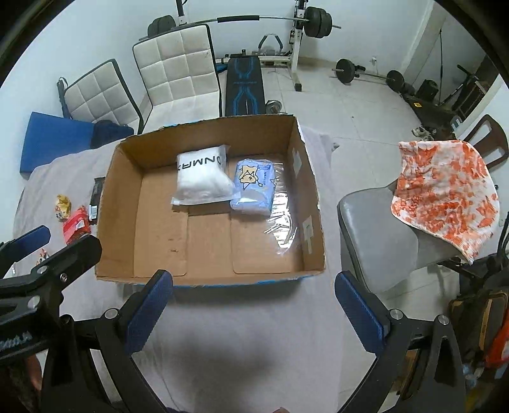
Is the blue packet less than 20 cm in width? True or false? true
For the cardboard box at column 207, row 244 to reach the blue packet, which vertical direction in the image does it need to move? up
